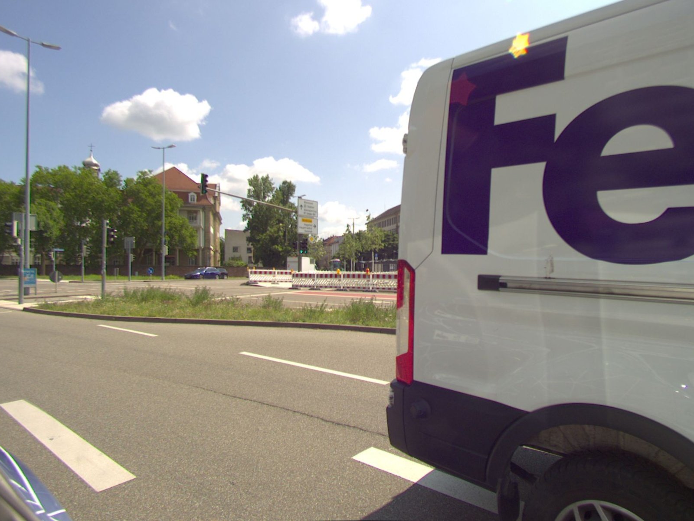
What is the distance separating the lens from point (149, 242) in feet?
254

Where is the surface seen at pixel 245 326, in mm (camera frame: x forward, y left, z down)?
(10352, 2381, 1512)

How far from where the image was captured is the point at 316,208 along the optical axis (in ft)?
102

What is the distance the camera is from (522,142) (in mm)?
1803

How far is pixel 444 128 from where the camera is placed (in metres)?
2.06

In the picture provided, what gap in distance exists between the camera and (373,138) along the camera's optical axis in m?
2.29

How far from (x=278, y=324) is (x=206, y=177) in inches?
636

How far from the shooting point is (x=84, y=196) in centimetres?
7358

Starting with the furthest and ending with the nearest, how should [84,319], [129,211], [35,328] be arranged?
[129,211] > [84,319] > [35,328]

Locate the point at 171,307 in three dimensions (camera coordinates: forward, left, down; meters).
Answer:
(13.87, 5.48, 1.44)

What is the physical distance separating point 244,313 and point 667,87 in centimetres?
1176

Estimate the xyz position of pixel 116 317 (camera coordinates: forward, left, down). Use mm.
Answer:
(11823, 6127, 1482)

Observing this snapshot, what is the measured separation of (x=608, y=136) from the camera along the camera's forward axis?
157 cm

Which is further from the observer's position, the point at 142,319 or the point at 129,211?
the point at 129,211

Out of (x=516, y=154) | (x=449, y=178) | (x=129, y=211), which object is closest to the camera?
(x=516, y=154)

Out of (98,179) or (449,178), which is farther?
(98,179)

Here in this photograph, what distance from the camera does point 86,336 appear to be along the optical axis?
9395 millimetres

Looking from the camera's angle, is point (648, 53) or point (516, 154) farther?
point (516, 154)

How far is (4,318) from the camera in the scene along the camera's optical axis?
13.3 m

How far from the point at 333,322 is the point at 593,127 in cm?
859

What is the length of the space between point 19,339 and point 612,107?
10950 mm

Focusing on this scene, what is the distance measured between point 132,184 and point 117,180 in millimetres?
2279

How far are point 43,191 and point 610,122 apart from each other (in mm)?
88174
